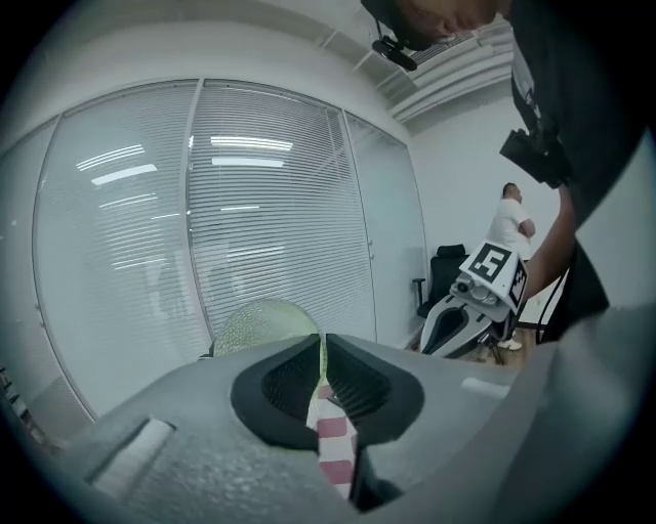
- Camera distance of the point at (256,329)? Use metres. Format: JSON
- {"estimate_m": 0.11}
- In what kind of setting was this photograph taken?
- The photograph was taken in an indoor room resembling an office, with white walls and glass panels backed by blinds.
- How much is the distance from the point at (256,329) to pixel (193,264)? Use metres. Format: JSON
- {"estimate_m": 0.68}
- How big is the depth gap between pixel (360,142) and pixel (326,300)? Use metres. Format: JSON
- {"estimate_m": 0.22}
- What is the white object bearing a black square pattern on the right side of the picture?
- It appears to be a hand-held gripper device with a black-and-white fiducial marker on it.
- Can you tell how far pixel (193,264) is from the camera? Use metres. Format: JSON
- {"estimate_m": 0.54}
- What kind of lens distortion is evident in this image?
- The image displays strong fisheye distortion, with curved lines and dark, rounded corners.
